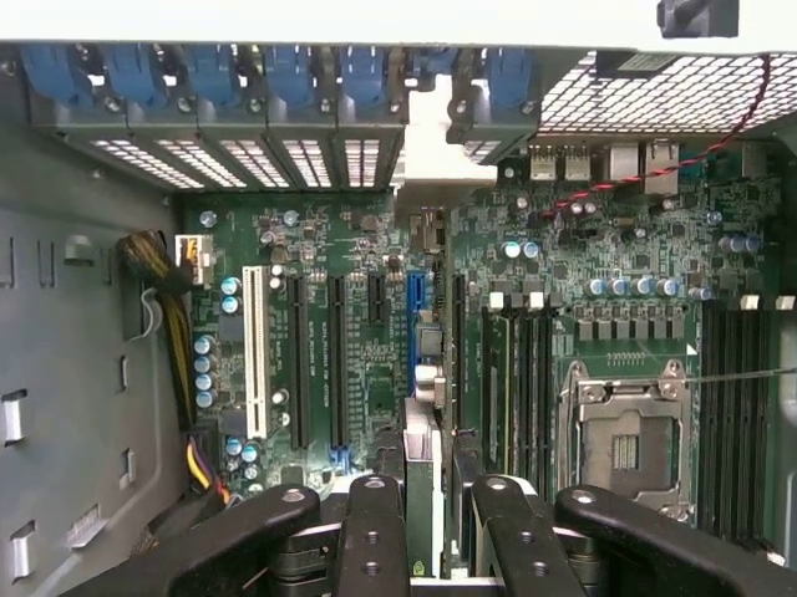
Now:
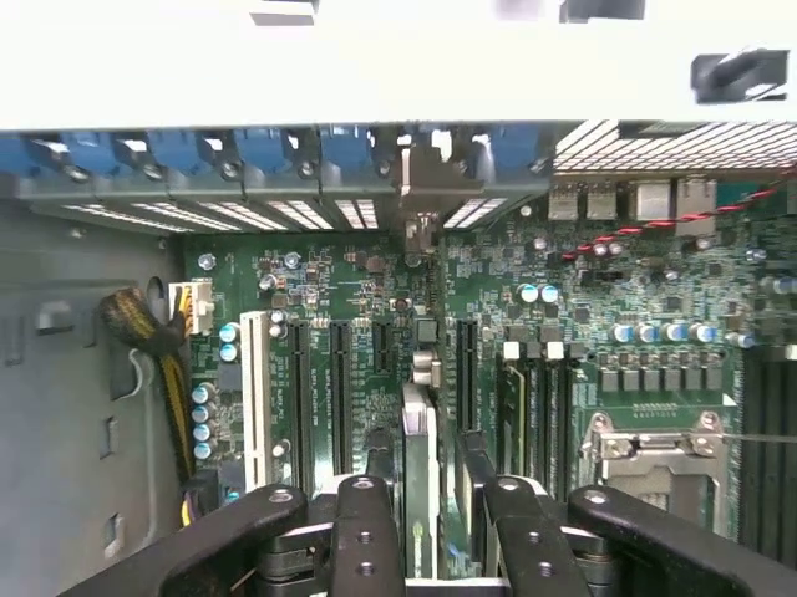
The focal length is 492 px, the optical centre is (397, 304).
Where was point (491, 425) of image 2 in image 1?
[477, 374]
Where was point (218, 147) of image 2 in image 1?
[244, 84]
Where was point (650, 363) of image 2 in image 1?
[622, 316]
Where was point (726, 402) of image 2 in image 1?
[689, 351]
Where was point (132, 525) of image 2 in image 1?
[142, 459]
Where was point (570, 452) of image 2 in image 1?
[550, 398]
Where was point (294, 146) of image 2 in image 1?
[314, 84]
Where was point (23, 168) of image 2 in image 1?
[66, 94]
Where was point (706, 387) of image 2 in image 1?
[671, 337]
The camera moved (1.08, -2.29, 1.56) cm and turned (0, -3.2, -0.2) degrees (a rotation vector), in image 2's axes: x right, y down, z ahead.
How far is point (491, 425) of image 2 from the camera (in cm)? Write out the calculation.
Match in image 1: (477, 374)
Lens distortion: small
With the camera's turn undone = (477, 374) rotated by (0, 3.2, 0.2) degrees = (505, 375)
Parallax in y = 375 - 425 = -50 px
Pixels from centre = 375 - 304 = 71 px
Depth = (focal length * move down - pixels from centre * move ahead) / parallax = (492 * (-2.29) - 71 * 1.56) / (-50) = (-1126.68 - 110.76) / (-50) = -1237.44 / (-50) = 24.7 cm
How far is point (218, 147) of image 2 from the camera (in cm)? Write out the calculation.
Match in image 1: (244, 84)
Lens distortion: small
With the camera's turn undone = (244, 84) rotated by (0, 3.2, 0.2) degrees = (274, 87)
Parallax in y = 87 - 147 = -60 px
Pixels from centre = 87 - 304 = -217 px
Depth = (focal length * move down - pixels from centre * move ahead) / parallax = (492 * (-2.29) - (-217) * 1.56) / (-60) = (-1126.68 - (-338.52)) / (-60) = -788.16 / (-60) = 13.1 cm
